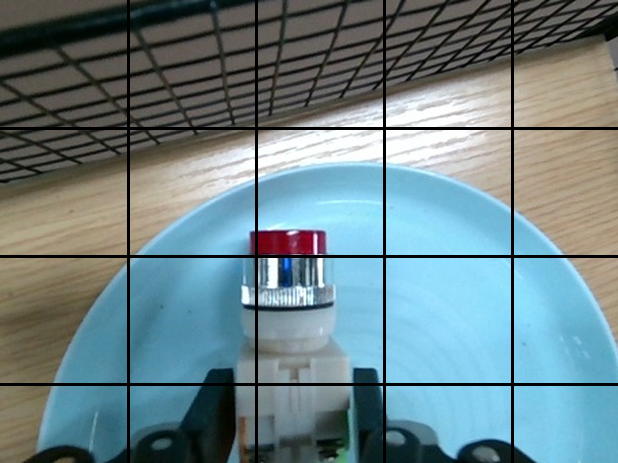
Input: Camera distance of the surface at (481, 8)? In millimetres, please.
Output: Approximately 148 mm.
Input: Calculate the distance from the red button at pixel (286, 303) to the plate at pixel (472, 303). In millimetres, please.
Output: Approximately 80 mm.
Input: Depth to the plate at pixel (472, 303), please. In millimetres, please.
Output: Approximately 190 mm.
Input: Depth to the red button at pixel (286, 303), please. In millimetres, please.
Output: Approximately 145 mm.
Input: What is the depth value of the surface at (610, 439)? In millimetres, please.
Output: Approximately 182 mm.
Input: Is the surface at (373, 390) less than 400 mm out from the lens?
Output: Yes.
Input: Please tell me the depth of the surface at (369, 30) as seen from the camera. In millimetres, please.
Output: Approximately 188 mm.
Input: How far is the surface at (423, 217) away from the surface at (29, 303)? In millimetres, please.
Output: Approximately 136 mm.
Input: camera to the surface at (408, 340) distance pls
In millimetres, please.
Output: Approximately 188 mm.
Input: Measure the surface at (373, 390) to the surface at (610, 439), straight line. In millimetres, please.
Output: Approximately 98 mm.
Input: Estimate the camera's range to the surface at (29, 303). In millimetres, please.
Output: Approximately 177 mm.
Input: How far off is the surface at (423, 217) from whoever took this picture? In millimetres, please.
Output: Approximately 185 mm.
